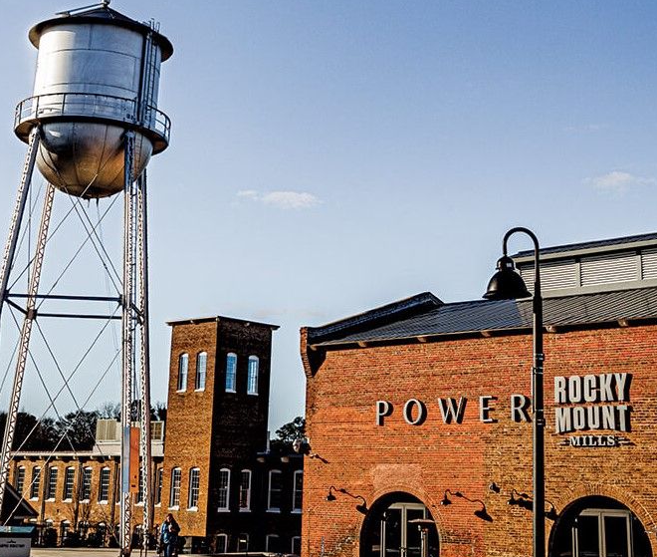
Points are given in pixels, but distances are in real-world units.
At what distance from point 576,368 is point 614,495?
3.62m

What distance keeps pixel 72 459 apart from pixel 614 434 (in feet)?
128

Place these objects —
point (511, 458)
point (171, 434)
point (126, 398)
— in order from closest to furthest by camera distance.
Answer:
1. point (511, 458)
2. point (126, 398)
3. point (171, 434)

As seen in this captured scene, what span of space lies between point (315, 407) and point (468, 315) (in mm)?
6023

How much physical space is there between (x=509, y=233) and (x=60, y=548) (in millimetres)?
29992

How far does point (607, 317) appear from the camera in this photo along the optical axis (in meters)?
26.0

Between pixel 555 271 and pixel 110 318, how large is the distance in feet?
53.2

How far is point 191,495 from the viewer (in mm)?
41029

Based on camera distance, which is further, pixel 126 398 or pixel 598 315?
pixel 126 398

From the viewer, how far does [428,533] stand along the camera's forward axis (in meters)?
26.6

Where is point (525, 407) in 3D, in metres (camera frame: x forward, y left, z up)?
(25.73, -5.56, -3.63)

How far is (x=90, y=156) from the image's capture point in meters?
33.9

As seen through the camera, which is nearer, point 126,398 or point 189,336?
point 126,398

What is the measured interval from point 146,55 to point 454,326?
16.0 meters

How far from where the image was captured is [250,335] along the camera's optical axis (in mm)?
43207

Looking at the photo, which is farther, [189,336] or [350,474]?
[189,336]

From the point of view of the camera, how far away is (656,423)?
77.5 ft

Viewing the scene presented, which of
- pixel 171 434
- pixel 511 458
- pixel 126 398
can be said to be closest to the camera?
pixel 511 458

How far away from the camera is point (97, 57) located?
34328 mm

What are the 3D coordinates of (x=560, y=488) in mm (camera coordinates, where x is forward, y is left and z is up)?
(24664, -6330, -5721)

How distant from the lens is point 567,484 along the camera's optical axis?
24.6m

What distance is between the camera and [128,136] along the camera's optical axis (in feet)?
112

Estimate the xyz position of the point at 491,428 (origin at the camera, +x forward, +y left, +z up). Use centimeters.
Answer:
(2625, -470, -434)
